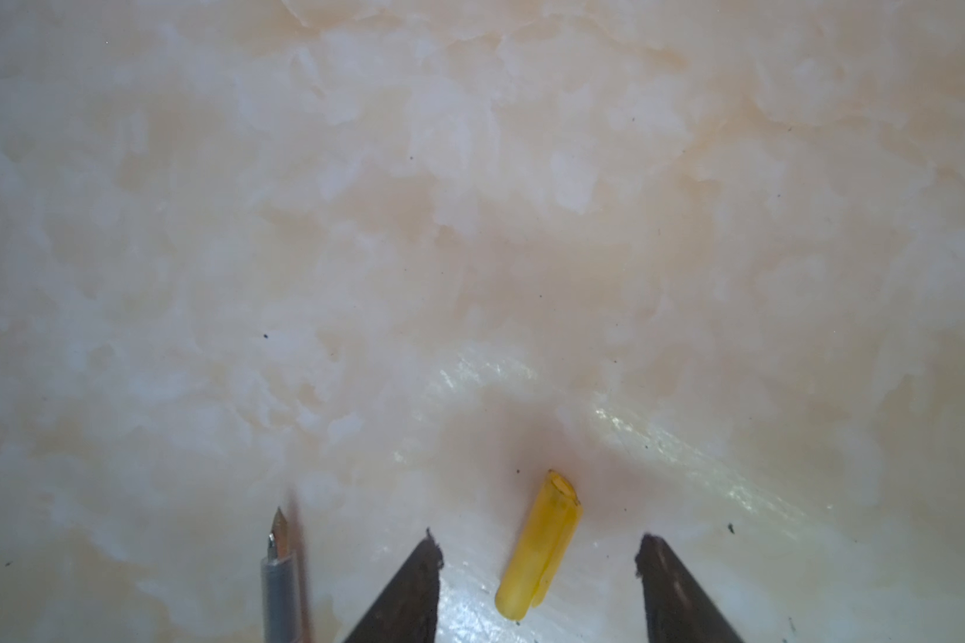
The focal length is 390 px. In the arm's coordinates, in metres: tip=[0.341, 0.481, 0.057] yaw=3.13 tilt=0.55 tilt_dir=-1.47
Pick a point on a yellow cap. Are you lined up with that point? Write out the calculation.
Yellow cap: pixel (534, 566)
Spot straight below the gripper: (542, 508)
Error right in the picture: about -0.002 m
Error up in the picture: about -0.018 m
Picture right, in the arm's axes = (cos(yaw), sin(yaw)) = (cos(3.13), sin(3.13)) = (-1.000, 0.012)
Picture up, in the arm's axes = (-sin(yaw), cos(yaw)) = (-0.012, -1.000)
Move = error right * picture right + error up * picture up = -0.002 * (-1.000, 0.012) + (-0.018) * (-0.012, -1.000) = (0.002, 0.018) m
New position = tip + move = (0.341, 0.481) + (0.002, 0.018) = (0.343, 0.499) m
Length of the move = sqrt(0.002^2 + 0.018^2) = 0.018 m
Lined up (within 0.02 m)? 0.018 < 0.02, so yes
